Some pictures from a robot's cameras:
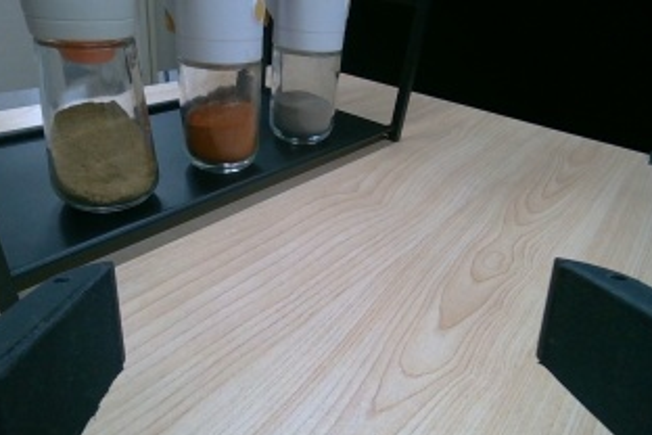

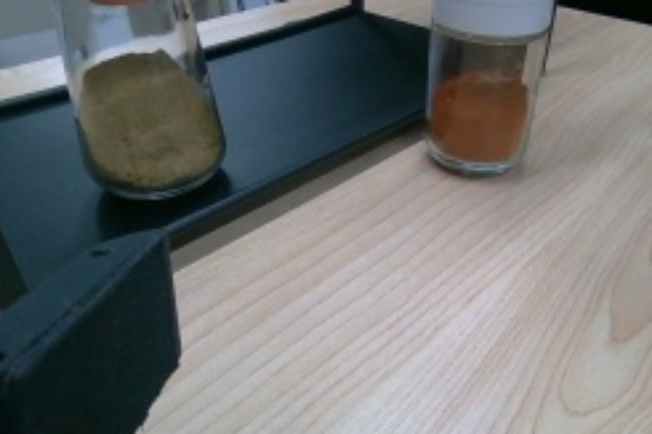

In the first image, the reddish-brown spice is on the left.
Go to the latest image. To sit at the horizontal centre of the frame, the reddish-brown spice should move left.
